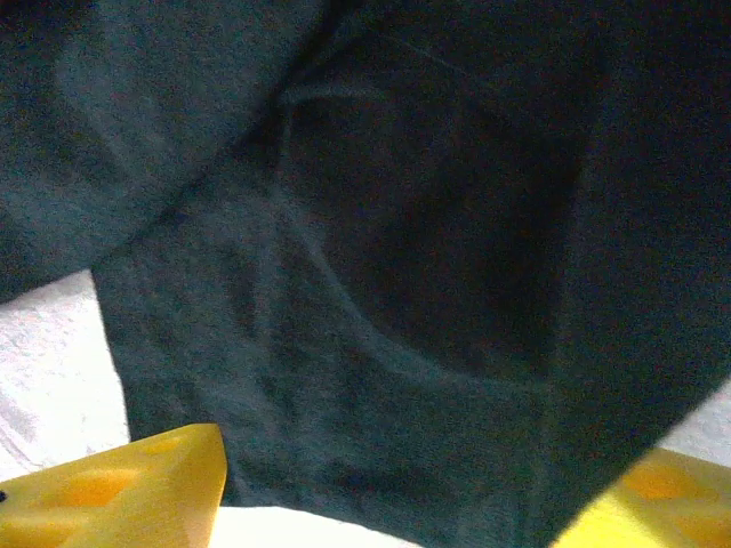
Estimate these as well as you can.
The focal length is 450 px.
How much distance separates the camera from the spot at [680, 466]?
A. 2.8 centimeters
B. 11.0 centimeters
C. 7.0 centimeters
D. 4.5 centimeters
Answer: C. 7.0 centimeters
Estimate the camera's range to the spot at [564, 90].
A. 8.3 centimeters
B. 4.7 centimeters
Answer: A. 8.3 centimeters
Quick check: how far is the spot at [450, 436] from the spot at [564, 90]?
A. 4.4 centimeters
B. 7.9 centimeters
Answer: B. 7.9 centimeters
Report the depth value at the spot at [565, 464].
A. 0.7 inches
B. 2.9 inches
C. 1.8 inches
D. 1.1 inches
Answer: B. 2.9 inches
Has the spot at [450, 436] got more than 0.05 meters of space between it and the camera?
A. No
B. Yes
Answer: B. Yes
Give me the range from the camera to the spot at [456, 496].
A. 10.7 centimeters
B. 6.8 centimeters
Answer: A. 10.7 centimeters
